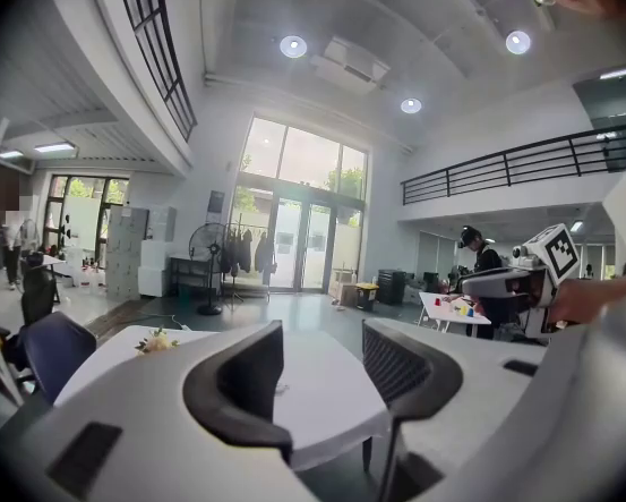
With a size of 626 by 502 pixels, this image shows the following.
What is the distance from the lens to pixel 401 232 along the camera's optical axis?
5.396m

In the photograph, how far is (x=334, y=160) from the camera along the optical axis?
4741mm

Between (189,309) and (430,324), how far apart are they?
4497 mm

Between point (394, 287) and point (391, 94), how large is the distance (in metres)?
5.619

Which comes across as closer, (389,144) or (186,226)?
(186,226)

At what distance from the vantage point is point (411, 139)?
15.627ft

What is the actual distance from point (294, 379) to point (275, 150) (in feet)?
15.791

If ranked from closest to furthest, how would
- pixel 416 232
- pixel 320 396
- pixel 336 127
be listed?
pixel 320 396
pixel 336 127
pixel 416 232

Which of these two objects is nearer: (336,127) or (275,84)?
(275,84)

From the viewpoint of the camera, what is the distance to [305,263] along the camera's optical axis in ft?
15.097

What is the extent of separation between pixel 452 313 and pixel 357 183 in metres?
4.633

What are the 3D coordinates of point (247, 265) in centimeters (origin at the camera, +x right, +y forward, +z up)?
(-138.8, 351.2, -32.0)

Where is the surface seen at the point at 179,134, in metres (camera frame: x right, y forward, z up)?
(-2.333, 2.133, 1.945)

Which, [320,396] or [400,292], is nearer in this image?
[320,396]

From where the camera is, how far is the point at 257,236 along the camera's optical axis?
12.537ft

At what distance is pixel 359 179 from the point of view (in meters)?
5.084

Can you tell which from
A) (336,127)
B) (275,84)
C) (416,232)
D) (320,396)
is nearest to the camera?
(320,396)

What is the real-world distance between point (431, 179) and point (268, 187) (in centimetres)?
469.6

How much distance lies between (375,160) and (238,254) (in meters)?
4.933

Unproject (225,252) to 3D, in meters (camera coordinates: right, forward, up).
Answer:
(-1.824, 3.388, -0.040)

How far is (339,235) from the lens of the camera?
4.894 metres

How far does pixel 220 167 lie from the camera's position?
3373 mm

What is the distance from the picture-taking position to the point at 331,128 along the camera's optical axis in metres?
4.271
